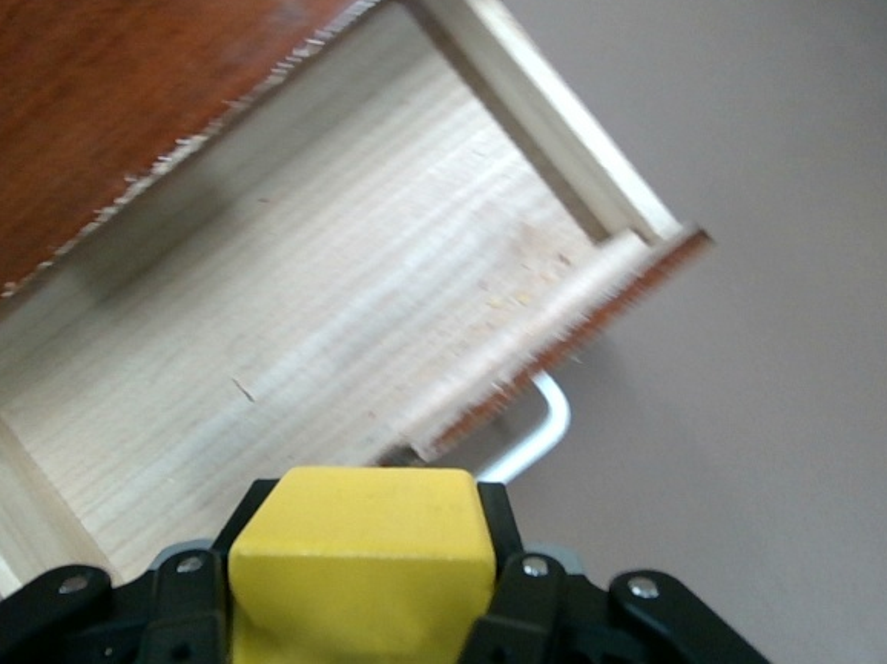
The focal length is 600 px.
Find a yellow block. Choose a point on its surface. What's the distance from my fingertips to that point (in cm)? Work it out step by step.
Where the fingertips would meet: at (382, 514), depth: about 16.4 cm
Yellow block: at (361, 563), depth: about 10.6 cm
Ahead = object depth - fingertip depth = 10.6 - 16.4 = -5.8 cm
Right of the fingertips: about 0.0 cm
Down from the fingertips: about -1.2 cm
Distance = sqrt(ahead^2 + right^2 + down^2) = sqrt((-5.8)^2 + 0.0^2 + (-1.2)^2) = 5.9 cm
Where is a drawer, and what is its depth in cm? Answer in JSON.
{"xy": [395, 241], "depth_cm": 29.5}
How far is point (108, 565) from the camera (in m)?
0.296
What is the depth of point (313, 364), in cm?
29.6
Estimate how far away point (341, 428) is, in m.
0.294
